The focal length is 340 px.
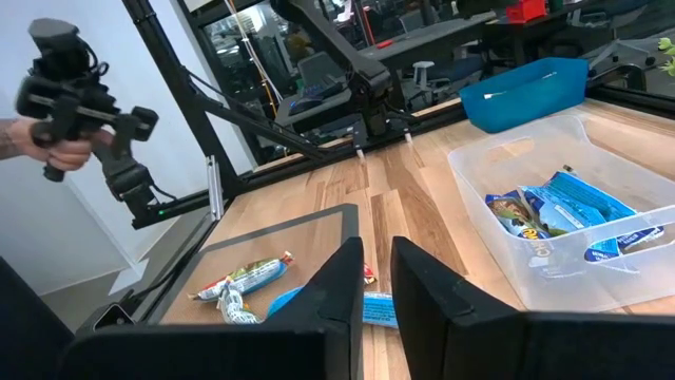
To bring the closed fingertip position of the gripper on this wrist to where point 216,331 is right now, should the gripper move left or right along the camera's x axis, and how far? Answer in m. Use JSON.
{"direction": "left", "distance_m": 0.024}

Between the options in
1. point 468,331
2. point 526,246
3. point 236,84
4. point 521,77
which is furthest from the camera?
point 236,84

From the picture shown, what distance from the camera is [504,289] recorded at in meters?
0.298

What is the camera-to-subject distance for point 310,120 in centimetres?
114.1

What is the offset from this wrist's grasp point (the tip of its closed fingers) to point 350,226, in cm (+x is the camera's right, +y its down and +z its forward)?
(-0.1, 3.2, 38.7)

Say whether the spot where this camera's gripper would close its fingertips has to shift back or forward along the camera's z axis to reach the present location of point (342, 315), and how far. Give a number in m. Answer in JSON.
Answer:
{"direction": "back", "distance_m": 0.049}

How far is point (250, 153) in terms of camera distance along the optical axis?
11.753ft

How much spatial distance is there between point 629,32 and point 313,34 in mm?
3871

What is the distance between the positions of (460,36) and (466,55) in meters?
2.659

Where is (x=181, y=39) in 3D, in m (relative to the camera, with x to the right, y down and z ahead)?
(-1.585, -1.482, 3.326)

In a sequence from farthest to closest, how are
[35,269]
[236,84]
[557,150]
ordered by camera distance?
[236,84]
[35,269]
[557,150]

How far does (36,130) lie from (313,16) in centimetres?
50.6

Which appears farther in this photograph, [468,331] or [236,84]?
[236,84]

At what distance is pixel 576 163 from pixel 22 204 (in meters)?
3.511

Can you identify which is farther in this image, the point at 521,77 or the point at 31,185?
the point at 31,185

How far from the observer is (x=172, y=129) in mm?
3589

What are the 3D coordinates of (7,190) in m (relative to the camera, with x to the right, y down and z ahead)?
(-2.525, -0.005, 2.550)

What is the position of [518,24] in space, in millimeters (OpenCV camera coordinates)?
(1149, -1095, 2236)

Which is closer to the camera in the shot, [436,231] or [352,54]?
[436,231]

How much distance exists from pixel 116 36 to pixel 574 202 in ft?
13.101

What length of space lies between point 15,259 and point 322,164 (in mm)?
3352

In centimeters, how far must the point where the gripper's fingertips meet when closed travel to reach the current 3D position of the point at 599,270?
23.1

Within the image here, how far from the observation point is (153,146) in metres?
3.371

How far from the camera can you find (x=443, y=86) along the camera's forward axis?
10.650 feet

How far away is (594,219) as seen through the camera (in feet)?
0.959

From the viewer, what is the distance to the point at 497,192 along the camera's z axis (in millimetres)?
437

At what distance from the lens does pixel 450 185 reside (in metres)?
0.498
